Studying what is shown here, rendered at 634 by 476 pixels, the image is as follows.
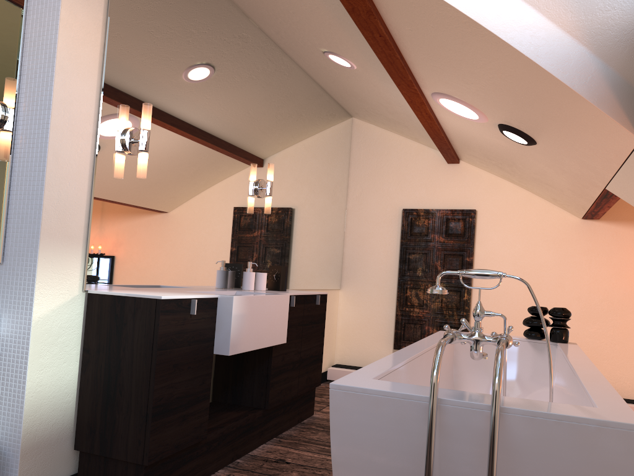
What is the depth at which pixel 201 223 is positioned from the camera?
2975 millimetres

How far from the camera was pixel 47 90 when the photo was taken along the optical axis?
206 cm

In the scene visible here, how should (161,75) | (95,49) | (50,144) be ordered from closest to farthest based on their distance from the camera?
(50,144) < (95,49) < (161,75)

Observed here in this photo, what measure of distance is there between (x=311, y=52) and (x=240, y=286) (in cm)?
158

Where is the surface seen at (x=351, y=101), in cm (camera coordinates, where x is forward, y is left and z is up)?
(461, -29, 133)

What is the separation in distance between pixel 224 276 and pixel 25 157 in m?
1.37

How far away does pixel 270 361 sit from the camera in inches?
121

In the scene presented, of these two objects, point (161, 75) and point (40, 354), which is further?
point (161, 75)

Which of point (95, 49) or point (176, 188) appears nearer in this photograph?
point (95, 49)

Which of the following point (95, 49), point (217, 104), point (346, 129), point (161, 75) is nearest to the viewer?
point (95, 49)

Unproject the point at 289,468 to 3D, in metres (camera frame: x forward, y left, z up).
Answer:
(2.75, 0.14, -1.04)

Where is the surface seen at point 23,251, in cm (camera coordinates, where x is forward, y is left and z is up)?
(204, 109, 3)

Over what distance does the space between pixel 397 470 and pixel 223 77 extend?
2.39 metres

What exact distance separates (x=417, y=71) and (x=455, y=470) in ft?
6.84

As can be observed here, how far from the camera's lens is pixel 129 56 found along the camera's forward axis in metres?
2.41

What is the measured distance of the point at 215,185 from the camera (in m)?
3.09

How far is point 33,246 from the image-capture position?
2025 mm

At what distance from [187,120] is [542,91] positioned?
1.69m

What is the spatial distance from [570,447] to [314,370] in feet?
7.92

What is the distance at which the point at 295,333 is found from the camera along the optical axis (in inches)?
132

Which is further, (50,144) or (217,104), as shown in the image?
(217,104)

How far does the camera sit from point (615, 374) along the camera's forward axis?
438 cm

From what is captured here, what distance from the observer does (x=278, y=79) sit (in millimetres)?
3795
